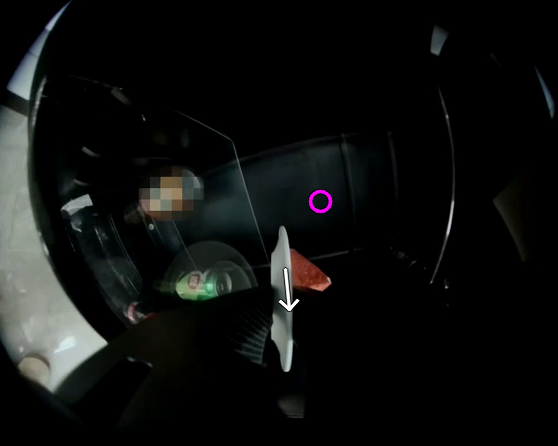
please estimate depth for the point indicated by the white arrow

9.4 cm.

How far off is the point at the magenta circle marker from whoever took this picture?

28.0 cm.

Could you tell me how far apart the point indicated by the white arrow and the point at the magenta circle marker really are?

23.3 cm.

